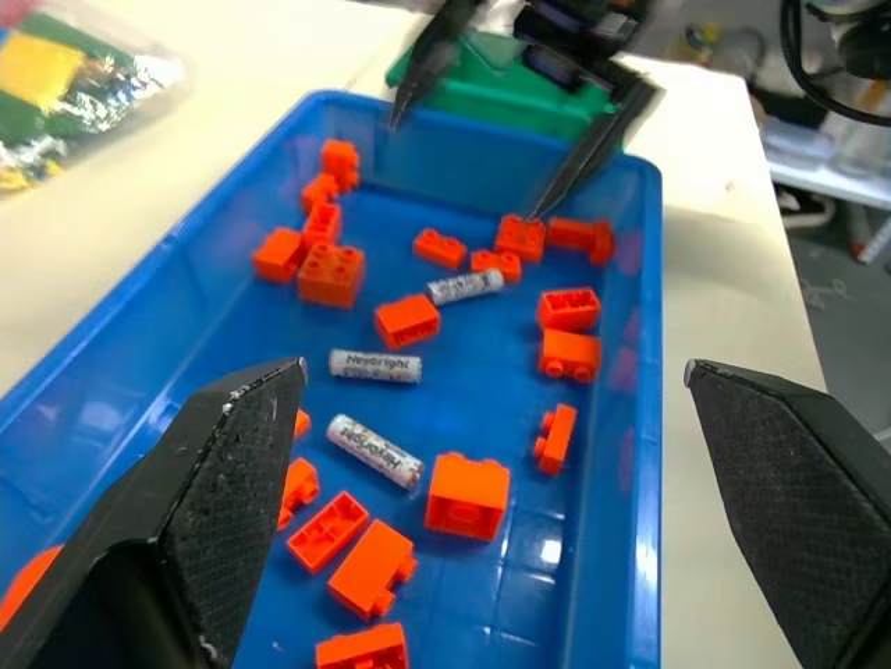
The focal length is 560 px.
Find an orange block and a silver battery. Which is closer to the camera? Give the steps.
Orange block: at (382, 560), depth: about 20.9 cm
Silver battery: at (344, 363), depth: about 27.5 cm
Depths: 20.9 < 27.5
Closer to the camera: orange block
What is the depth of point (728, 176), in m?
0.497
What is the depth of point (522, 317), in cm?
32.2
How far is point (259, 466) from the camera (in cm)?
7.9
